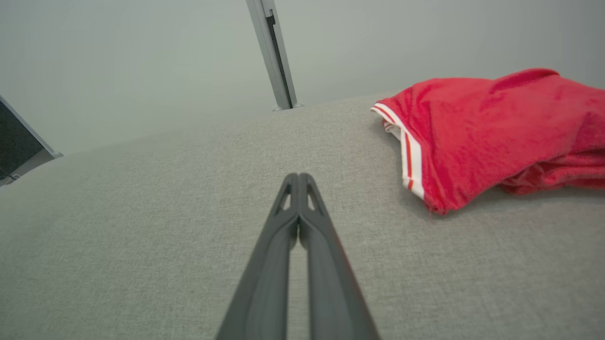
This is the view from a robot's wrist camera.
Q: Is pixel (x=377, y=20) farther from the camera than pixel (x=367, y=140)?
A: yes
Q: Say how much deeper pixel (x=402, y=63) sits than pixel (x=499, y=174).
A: around 45.9cm
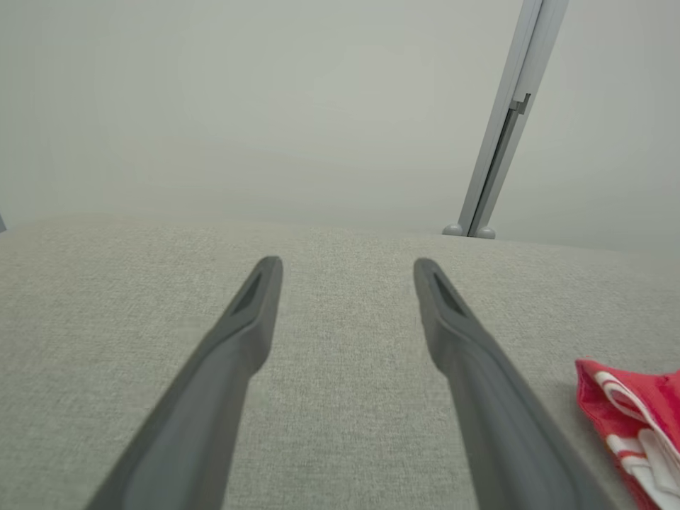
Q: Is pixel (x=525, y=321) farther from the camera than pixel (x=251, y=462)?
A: yes
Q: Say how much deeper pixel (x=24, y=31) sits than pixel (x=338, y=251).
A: around 20.3cm
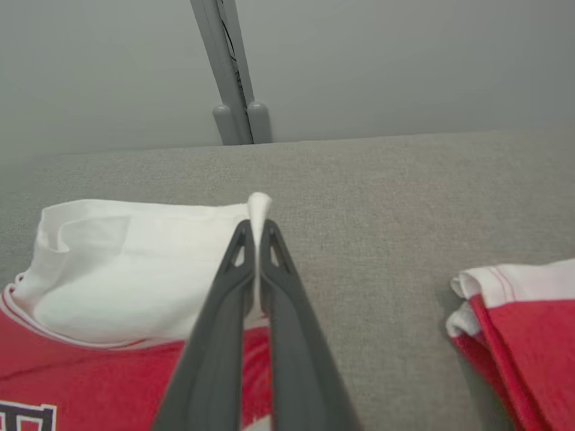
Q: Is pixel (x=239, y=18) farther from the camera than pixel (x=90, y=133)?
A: no
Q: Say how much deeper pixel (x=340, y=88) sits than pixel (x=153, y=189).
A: around 24.1cm
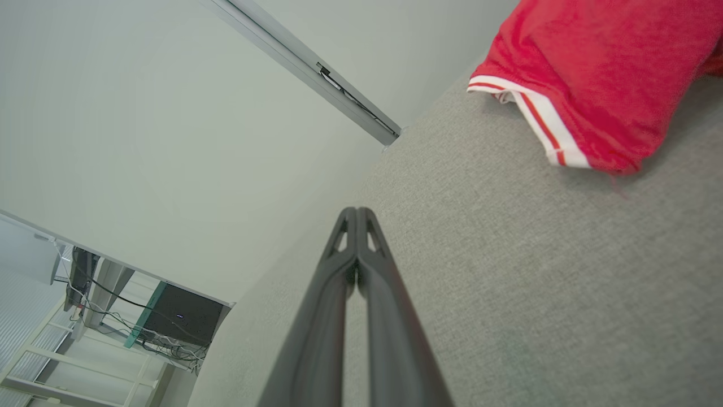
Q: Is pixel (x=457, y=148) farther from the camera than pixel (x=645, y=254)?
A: yes
